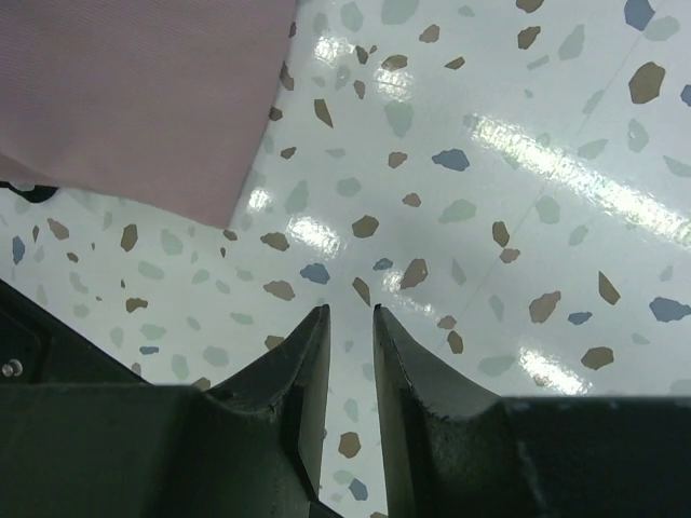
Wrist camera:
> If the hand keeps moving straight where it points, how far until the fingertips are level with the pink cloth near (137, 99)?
0.151 m
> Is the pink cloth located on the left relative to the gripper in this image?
Yes
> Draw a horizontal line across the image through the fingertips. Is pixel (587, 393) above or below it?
Below
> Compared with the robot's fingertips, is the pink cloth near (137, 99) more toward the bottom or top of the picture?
Top
